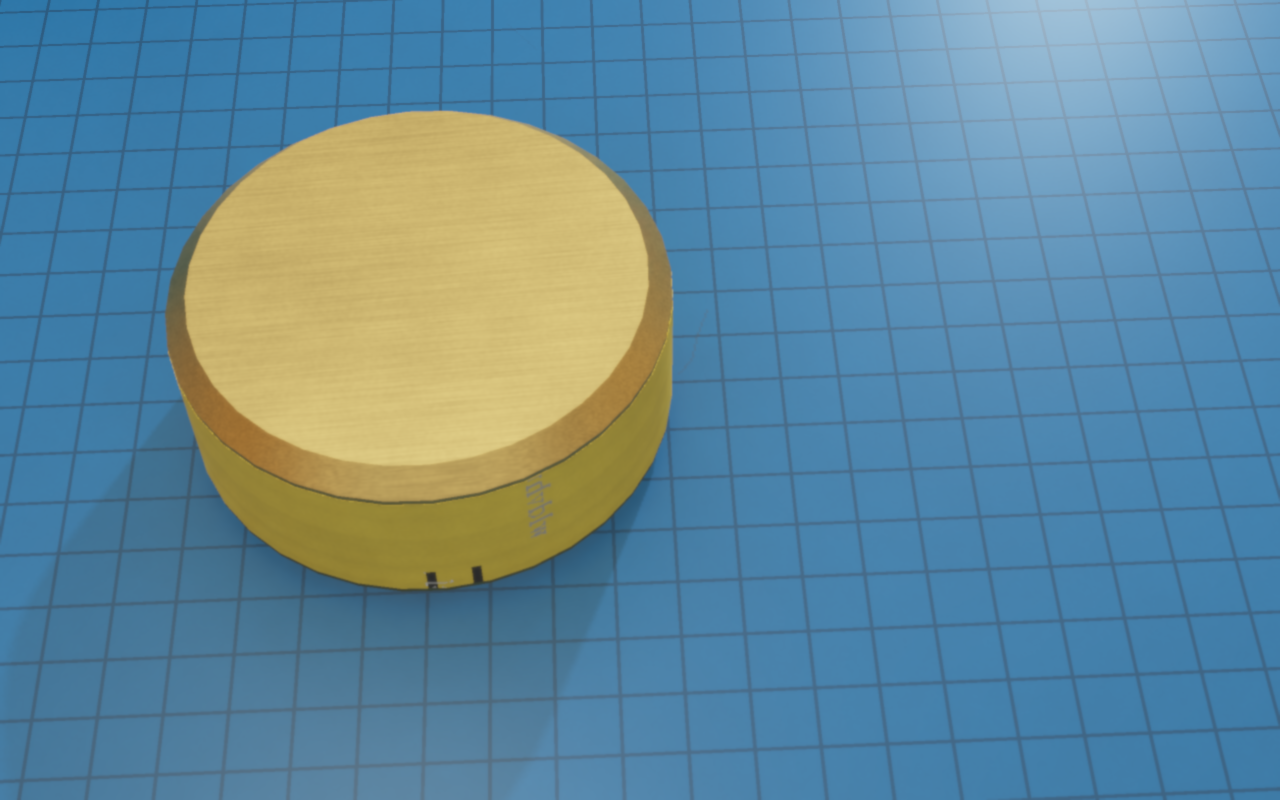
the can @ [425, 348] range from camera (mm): 310
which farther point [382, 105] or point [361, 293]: point [382, 105]
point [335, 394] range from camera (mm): 305
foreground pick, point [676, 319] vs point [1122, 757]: point [1122, 757]
